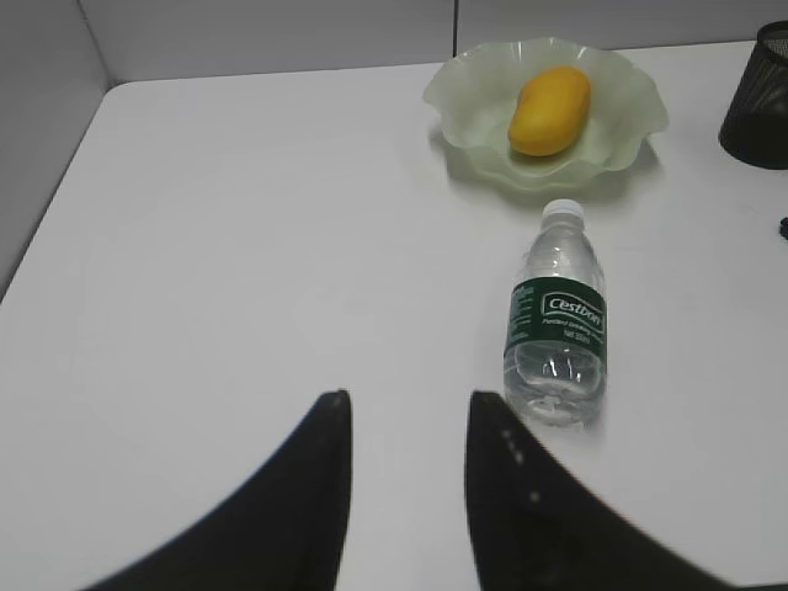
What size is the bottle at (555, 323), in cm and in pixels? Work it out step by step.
Physical size ≈ 16.0 cm
Edges: (555, 201), (555, 424)
Size in pixels = 424 − 201 = 223 px
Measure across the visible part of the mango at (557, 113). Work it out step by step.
Physical size ≈ 6.3 cm
Edges: (518, 101), (584, 121)
Size in pixels = √((584 − 518)² + (121 − 101)²) = 69 px
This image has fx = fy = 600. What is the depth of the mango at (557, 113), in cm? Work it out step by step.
Distance = focal length × physical size ÷ size in pixels = 600 × 6.3 ÷ 69 = 54.8 cm
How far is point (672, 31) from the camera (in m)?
0.70
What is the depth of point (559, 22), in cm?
68.4
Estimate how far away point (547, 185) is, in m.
0.52
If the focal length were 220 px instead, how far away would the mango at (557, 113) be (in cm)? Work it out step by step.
Distance = focal length × physical size ÷ size in pixels = 220 × 6.3 ÷ 69 = 20.1 cm
